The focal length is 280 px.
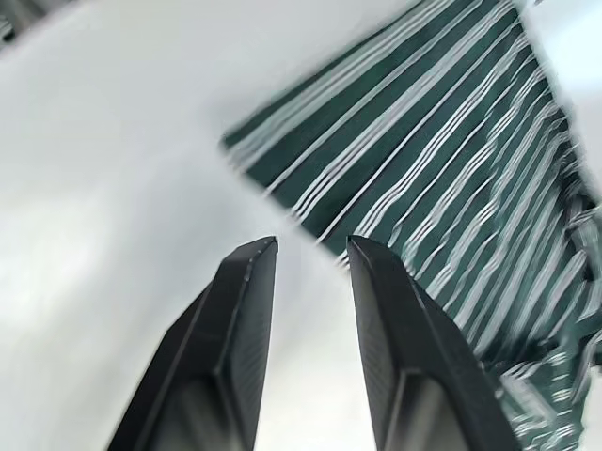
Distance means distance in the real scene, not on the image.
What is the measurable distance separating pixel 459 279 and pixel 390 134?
12.5 cm

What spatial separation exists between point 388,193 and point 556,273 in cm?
25.7

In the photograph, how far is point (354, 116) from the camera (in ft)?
0.56

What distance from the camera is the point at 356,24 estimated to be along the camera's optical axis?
0.18 meters

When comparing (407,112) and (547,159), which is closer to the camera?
(407,112)

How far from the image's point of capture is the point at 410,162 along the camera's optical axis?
0.640ft

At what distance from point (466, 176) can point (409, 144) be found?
0.07 metres

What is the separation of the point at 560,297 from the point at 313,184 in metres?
0.32

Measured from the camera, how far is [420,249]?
198 millimetres

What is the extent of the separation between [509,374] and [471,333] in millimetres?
54

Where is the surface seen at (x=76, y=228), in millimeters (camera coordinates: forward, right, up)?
(116, -90, 5)

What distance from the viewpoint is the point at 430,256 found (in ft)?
0.67

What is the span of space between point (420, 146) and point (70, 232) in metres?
0.21

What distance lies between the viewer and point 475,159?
0.24m

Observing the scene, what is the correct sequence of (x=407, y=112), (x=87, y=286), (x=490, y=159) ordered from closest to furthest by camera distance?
(x=87, y=286), (x=407, y=112), (x=490, y=159)

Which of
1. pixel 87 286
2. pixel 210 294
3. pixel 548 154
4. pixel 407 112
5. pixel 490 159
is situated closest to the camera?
pixel 210 294

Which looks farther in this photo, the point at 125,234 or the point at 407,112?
the point at 407,112

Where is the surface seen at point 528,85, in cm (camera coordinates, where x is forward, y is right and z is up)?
(28.9, 23.4, 16.0)

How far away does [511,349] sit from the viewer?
25.7 cm

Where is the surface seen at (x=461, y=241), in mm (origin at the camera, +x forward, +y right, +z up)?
(224, 128, 0)

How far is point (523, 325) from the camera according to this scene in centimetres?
26.9

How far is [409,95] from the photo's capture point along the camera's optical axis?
19.9 centimetres
